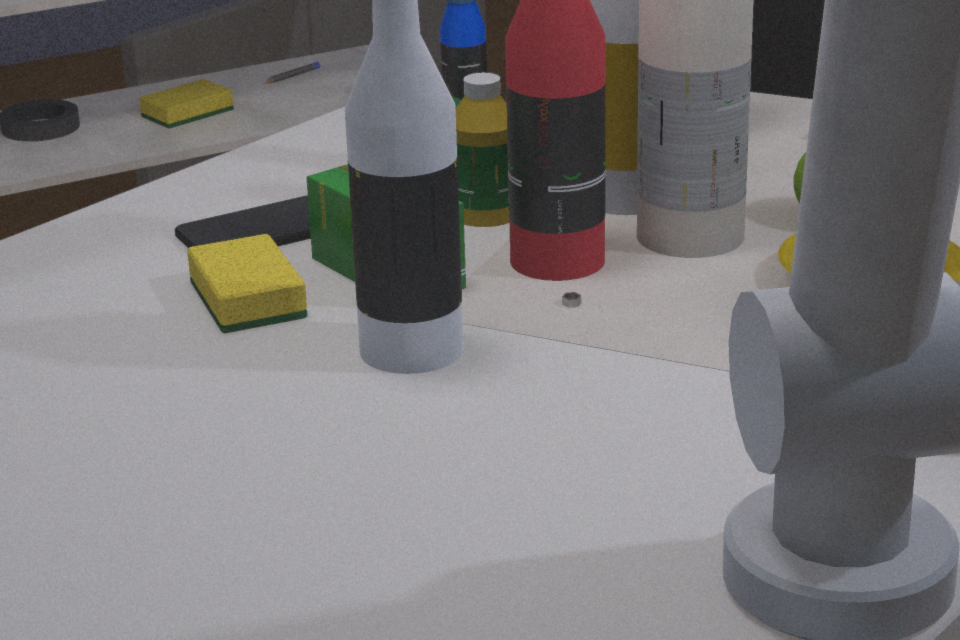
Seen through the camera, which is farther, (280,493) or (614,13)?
(614,13)

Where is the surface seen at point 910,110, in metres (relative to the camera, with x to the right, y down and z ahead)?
(0.203, -0.099, 0.884)

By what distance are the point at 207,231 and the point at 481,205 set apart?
8.98 inches

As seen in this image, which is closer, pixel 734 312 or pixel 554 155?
pixel 734 312

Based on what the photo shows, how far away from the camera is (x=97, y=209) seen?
162.6 centimetres

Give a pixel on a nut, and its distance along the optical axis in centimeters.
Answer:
[571,299], 141.9 centimeters

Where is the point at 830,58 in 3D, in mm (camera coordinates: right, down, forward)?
(168, -125, 897)

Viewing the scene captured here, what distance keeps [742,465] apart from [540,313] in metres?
0.26

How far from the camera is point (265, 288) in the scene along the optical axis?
1.40m

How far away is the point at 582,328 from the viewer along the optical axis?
138.9cm

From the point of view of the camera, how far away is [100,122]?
8.880ft

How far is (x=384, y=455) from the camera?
1.23 m

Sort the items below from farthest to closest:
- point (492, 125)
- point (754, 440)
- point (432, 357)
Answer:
point (492, 125) → point (432, 357) → point (754, 440)

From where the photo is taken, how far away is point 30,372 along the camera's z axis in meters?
1.35

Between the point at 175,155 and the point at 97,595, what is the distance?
5.122 feet

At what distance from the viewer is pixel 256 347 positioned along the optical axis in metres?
1.38

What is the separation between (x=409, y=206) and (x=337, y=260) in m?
0.22

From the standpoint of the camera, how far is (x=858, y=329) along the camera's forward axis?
0.96m
